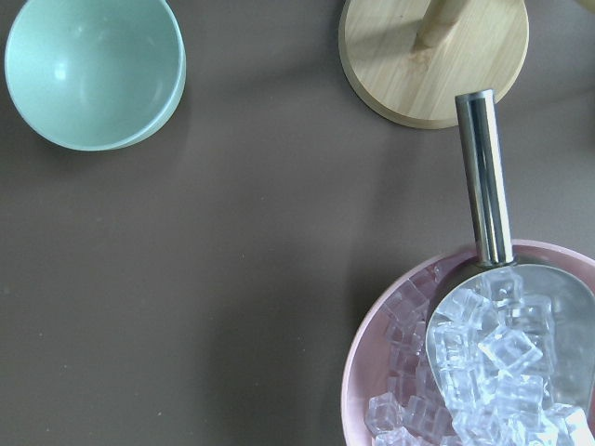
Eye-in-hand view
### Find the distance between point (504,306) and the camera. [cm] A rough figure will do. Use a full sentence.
Relative to the camera, point (504,306) sits at a depth of 26cm.

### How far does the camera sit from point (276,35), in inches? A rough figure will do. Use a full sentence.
From where the picture was taken, point (276,35) is about 14in away.

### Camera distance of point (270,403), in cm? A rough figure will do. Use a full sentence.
Point (270,403) lies at roughly 36cm from the camera.

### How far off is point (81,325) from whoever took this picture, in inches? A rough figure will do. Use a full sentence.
The z-distance from the camera to point (81,325) is 15in.

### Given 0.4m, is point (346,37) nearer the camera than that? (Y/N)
Y

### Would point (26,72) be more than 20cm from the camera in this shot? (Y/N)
Y

